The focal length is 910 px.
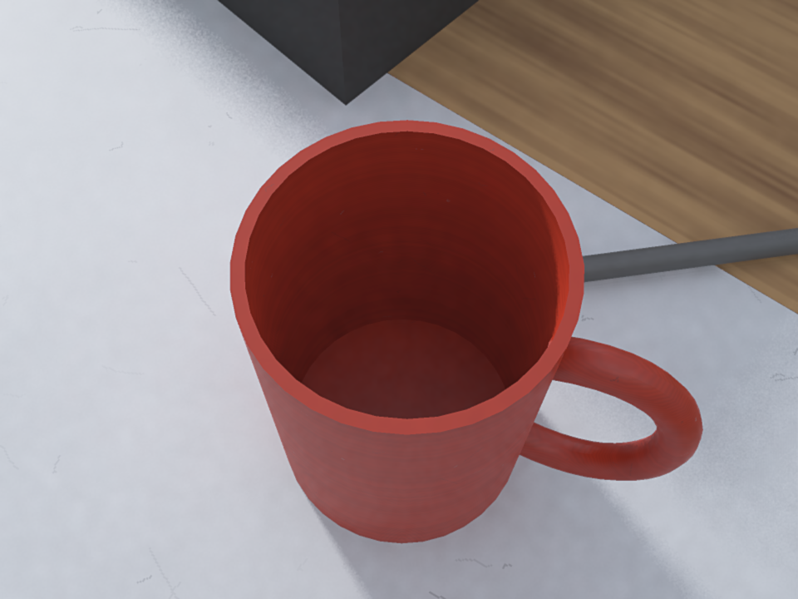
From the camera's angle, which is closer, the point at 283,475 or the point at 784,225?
the point at 283,475

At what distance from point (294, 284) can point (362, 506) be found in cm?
5.8

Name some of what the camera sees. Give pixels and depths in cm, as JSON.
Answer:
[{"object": "mug", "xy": [428, 327], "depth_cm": 28.3}]

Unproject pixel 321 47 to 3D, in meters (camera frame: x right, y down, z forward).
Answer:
(-0.026, -0.086, 0.309)

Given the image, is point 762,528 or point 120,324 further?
point 120,324

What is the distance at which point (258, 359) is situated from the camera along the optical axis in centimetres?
17.3

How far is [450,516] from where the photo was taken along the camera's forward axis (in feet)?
0.78

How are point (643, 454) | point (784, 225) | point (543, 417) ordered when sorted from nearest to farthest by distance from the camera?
point (643, 454) < point (543, 417) < point (784, 225)

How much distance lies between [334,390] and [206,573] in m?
0.06

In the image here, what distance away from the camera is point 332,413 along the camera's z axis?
0.17 meters

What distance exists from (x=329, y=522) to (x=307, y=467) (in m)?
0.05

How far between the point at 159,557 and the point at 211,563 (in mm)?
15

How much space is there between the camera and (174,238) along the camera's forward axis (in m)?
0.30

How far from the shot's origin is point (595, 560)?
0.26 metres

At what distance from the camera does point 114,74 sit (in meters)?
0.33

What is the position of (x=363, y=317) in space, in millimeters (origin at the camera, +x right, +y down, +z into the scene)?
(-11, 5, 278)

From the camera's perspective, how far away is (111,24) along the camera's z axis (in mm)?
341

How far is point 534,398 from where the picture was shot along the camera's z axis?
0.18 m
